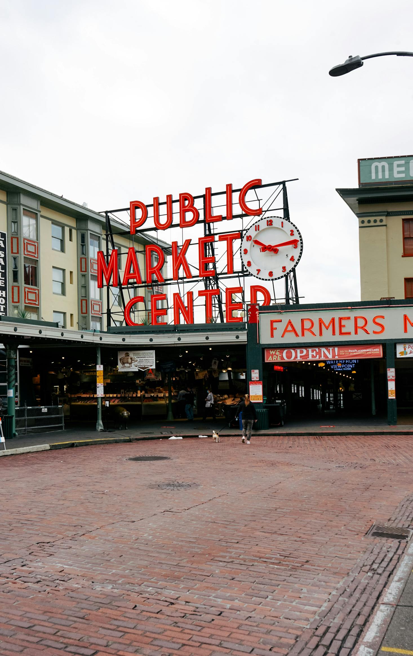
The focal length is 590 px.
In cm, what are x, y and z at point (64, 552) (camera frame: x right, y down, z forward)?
(-188, 297, 775)

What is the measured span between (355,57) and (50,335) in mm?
15745

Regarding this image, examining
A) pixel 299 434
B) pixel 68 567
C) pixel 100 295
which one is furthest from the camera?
pixel 100 295

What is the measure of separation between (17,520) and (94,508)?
140 cm

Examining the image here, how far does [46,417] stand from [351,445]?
12.8 metres

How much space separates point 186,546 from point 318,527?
87.3 inches

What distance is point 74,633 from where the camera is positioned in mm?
5285

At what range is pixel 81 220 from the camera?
44.7m

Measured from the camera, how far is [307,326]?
90.1 feet

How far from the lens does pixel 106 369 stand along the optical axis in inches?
1298

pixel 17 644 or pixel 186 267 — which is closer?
pixel 17 644

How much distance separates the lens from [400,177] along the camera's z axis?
31.9m

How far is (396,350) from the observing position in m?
27.0

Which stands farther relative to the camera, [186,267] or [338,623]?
[186,267]

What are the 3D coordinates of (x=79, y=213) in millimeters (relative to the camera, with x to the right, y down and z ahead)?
(-9431, -8522, 43531)

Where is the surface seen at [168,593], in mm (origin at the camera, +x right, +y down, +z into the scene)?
(-409, 2844, 6285)

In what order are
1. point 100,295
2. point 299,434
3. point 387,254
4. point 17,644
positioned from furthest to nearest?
point 100,295 > point 387,254 > point 299,434 > point 17,644

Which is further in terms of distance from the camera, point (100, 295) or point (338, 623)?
point (100, 295)

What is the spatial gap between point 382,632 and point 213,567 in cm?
237

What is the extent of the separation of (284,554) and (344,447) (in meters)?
12.9

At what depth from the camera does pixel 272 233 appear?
105 feet

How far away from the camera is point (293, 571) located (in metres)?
7.04

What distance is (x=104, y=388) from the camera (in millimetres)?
33562
